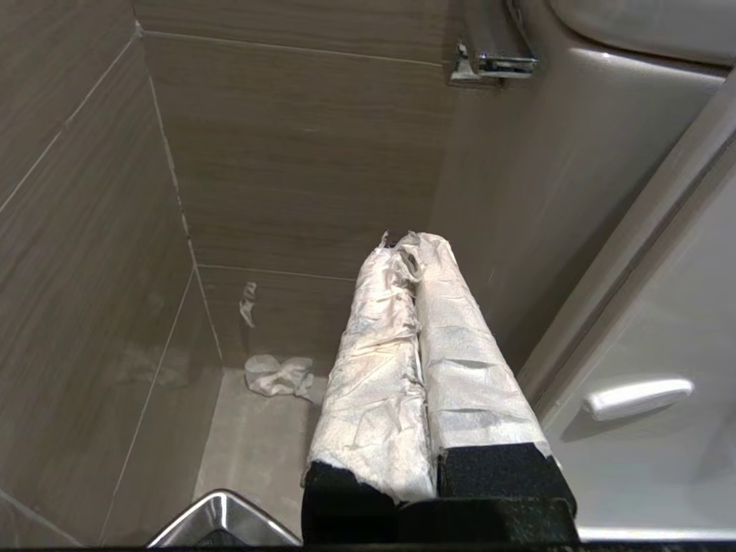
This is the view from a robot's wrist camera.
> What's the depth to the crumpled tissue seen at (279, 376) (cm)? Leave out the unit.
86.4
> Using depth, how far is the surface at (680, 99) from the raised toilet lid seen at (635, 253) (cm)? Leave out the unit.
5.7
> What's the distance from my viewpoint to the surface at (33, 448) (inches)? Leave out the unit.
14.3
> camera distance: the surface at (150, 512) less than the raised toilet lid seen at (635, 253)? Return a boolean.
False
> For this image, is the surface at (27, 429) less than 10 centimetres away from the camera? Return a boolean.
False
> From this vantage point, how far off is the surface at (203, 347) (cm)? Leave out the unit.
74.6
